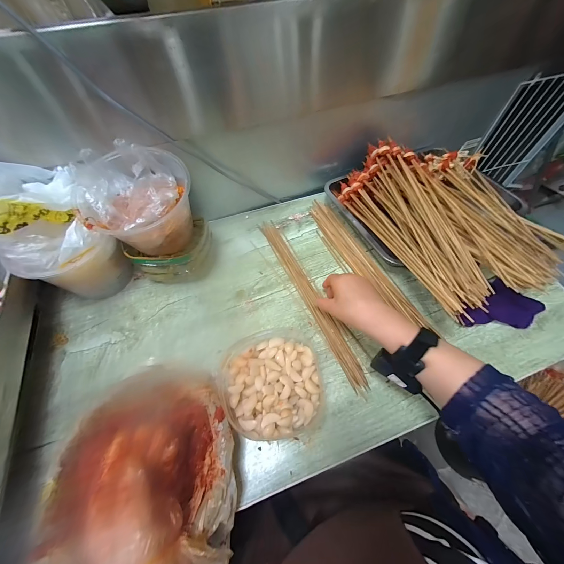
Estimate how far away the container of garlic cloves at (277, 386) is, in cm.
37.4
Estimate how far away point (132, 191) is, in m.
0.337
